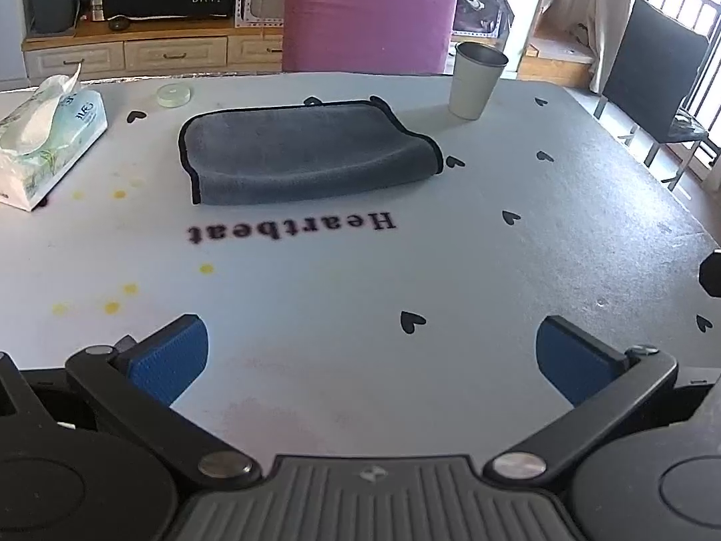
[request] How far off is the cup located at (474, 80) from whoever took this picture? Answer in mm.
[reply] 703 mm.
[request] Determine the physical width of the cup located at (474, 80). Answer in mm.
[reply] 65 mm.
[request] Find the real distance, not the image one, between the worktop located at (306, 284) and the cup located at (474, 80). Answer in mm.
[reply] 413 mm.
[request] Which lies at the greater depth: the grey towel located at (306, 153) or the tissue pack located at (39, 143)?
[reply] The grey towel.
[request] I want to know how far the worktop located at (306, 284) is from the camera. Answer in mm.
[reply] 456 mm.
